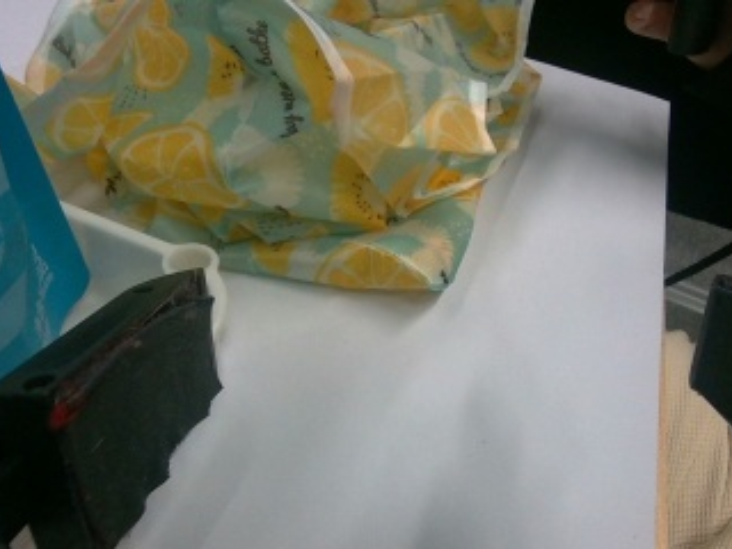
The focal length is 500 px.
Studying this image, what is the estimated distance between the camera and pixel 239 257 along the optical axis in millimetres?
203

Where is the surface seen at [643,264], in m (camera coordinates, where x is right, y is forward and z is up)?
(0.142, 0.242, 0.005)

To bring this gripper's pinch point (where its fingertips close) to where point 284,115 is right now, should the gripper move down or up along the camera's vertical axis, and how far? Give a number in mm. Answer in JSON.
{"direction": "up", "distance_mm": 56}

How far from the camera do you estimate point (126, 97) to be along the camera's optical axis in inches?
7.06

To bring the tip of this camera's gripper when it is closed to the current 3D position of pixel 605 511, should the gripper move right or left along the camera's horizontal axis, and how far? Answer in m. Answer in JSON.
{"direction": "right", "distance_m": 0.057}

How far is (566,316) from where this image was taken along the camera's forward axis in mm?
210

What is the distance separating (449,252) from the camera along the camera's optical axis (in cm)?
19.9

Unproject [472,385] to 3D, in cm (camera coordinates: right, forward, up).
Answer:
(3.9, 18.0, -4.1)

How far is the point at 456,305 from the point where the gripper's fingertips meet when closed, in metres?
0.097

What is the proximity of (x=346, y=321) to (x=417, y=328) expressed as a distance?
2.8 centimetres

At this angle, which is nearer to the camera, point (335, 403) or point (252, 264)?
point (335, 403)

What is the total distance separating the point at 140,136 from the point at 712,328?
0.179m

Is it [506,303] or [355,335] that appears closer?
[355,335]

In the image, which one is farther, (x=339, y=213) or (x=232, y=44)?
(x=339, y=213)

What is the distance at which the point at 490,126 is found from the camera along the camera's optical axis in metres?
0.306

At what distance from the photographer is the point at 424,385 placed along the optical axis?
17.8 centimetres

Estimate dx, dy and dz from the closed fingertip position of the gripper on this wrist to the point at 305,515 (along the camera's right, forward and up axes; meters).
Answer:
(-0.036, 0.031, -0.061)

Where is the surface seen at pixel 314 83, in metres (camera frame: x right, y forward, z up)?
(-0.015, 0.148, 0.056)

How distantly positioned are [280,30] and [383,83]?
35mm

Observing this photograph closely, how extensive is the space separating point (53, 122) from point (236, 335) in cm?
9.4

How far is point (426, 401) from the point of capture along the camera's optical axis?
17.3 cm

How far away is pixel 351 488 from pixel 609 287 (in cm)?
15.4

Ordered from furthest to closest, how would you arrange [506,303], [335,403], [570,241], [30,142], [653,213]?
[653,213] → [570,241] → [506,303] → [335,403] → [30,142]

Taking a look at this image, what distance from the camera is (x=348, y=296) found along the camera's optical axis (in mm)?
204

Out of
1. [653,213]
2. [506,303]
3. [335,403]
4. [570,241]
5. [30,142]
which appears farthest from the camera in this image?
[653,213]

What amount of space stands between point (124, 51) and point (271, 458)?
141mm

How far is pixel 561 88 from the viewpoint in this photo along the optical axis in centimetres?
38.5
